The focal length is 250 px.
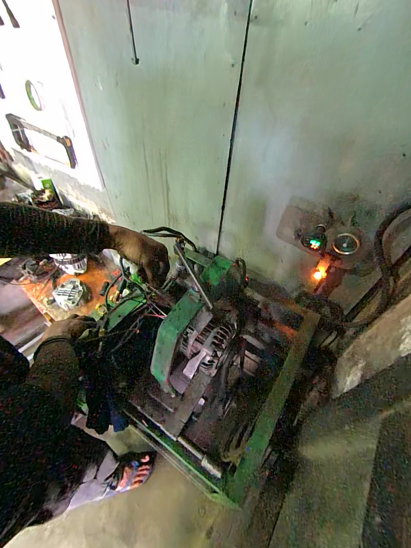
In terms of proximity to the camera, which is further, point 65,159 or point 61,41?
point 65,159

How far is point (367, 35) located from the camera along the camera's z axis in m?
0.436

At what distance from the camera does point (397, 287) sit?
621 mm

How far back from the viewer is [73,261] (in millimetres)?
1106

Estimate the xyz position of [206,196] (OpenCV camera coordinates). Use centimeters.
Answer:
(0.3, -26.1, 83.7)

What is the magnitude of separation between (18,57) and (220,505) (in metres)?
1.828

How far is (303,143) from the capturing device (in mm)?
618

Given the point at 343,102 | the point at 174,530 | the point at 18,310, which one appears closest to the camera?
the point at 343,102

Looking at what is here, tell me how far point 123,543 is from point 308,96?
1.559 m

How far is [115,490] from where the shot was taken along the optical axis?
1.004 metres

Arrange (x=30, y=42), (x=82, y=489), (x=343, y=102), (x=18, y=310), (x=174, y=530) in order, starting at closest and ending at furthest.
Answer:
(x=343, y=102)
(x=82, y=489)
(x=30, y=42)
(x=174, y=530)
(x=18, y=310)

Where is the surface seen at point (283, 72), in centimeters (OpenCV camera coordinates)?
(16.7, -43.3, 53.7)

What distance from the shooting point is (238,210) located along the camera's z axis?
789 mm

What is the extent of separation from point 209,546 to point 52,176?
183.4cm

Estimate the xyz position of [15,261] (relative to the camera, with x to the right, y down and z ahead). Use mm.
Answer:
(-831, -51, 1089)

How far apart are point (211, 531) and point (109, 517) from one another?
0.410m

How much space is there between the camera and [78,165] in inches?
41.70

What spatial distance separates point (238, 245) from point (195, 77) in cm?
47.8

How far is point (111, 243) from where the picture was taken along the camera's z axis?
1.566ft

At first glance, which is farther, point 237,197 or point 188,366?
point 237,197

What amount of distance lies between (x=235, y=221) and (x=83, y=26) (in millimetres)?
703

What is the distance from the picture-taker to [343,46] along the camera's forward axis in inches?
18.42

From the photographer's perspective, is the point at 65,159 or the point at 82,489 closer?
the point at 82,489
